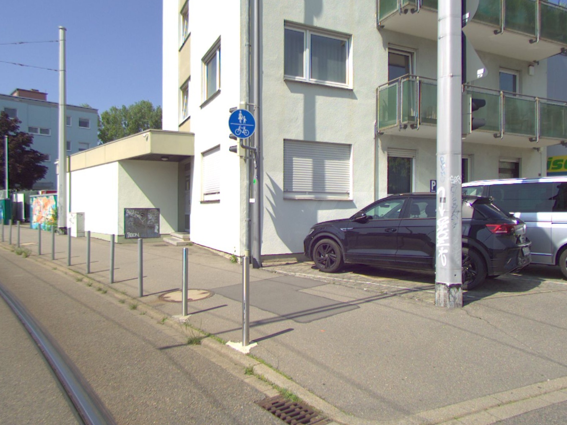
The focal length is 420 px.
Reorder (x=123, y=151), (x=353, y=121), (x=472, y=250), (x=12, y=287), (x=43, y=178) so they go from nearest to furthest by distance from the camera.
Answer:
(x=472, y=250), (x=12, y=287), (x=353, y=121), (x=123, y=151), (x=43, y=178)

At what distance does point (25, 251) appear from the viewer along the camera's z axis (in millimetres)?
12131

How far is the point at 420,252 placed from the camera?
7262 millimetres

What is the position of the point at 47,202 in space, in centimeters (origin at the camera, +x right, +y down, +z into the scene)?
(-1253, -51, 2152)

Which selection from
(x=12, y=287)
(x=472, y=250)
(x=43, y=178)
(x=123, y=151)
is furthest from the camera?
(x=43, y=178)

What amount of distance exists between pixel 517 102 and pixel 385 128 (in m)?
3.91

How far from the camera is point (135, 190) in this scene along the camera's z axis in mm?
14822

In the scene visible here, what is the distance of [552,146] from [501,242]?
456 inches

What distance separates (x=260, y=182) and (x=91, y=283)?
4.14 meters

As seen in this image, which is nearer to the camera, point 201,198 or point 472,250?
point 472,250

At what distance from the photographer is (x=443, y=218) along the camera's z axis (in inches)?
228

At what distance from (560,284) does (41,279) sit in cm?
991

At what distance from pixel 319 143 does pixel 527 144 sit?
25.2ft

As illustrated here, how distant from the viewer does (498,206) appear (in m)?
7.12

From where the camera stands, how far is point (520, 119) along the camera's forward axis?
38.6 feet

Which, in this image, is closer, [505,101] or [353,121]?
[353,121]

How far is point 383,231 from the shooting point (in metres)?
7.71

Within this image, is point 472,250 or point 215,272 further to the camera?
point 215,272

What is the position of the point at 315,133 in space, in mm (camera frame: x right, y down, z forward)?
(768, -1870, 10303)

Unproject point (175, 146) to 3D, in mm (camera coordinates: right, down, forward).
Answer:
(-3385, -1966, 12834)

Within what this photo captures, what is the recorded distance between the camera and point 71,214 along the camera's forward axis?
1741cm

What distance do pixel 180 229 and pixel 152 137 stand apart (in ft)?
13.5

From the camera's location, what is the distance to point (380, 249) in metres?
7.72
